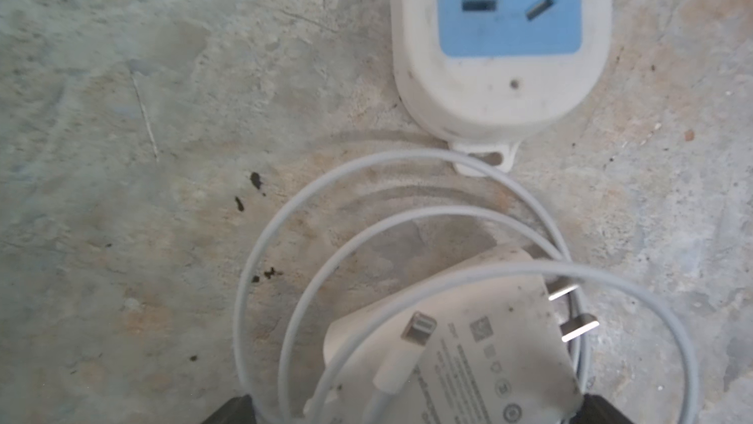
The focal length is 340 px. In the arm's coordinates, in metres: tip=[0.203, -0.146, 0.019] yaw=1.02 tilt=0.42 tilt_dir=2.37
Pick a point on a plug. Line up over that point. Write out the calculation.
Plug: pixel (469, 370)
Spot straight below the gripper: (409, 415)
Gap right in the picture ~ 0.013 m
Gap up in the picture ~ 0.016 m
Picture right, in the arm's axes = (cos(yaw), sin(yaw)) = (cos(1.02), sin(1.02)) = (0.523, 0.852)
Picture up, in the arm's axes = (-sin(yaw), cos(yaw)) = (-0.852, 0.523)
Move = gap right * picture right + gap up * picture up = 0.013 * (0.523, 0.852) + 0.016 * (-0.852, 0.523) = (-0.007, 0.019) m
New position = tip + move = (0.203, -0.146) + (-0.007, 0.019) = (0.196, -0.127) m
Length of the move = sqrt((-0.007)**2 + 0.019**2) = 0.02025 m
Already lined up (within 0.02 m)? 0.02025 >= 0.02, so no
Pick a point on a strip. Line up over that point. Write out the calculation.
Strip: pixel (500, 98)
Spot straight below the gripper: (409, 415)
Gap right in the picture ~ 0.020 m
Gap up in the picture ~ 0.078 m
Picture right, in the arm's axes = (cos(yaw), sin(yaw)) = (cos(1.02), sin(1.02)) = (0.523, 0.852)
Picture up, in the arm's axes = (-sin(yaw), cos(yaw)) = (-0.852, 0.523)
Move = gap right * picture right + gap up * picture up = 0.020 * (0.523, 0.852) + 0.078 * (-0.852, 0.523) = (-0.056, 0.058) m
New position = tip + move = (0.203, -0.146) + (-0.056, 0.058) = (0.147, -0.088) m
Length of the move = sqrt((-0.056)**2 + 0.058**2) = 0.081 m
Already lined up (within 0.02 m)? 0.081 >= 0.02, so no
